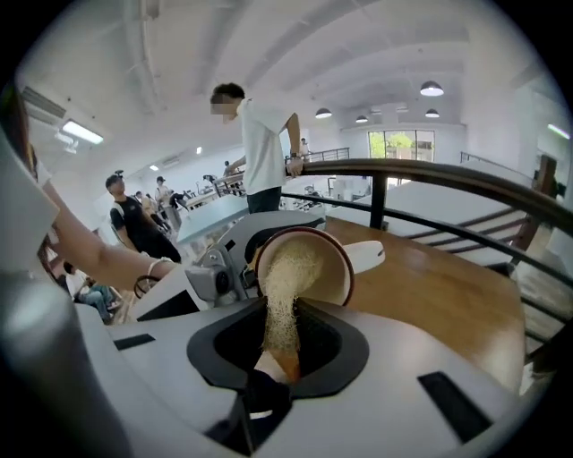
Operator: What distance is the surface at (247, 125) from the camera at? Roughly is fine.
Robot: 77 centimetres or so.
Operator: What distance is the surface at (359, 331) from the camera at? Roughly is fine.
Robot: 5 centimetres or so.
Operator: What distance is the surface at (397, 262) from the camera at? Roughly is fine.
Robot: 37 centimetres or so.
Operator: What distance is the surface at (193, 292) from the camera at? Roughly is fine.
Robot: 9 centimetres or so.
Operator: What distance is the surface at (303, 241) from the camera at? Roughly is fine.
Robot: 11 centimetres or so.
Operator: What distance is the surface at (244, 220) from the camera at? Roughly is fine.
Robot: 13 centimetres or so.
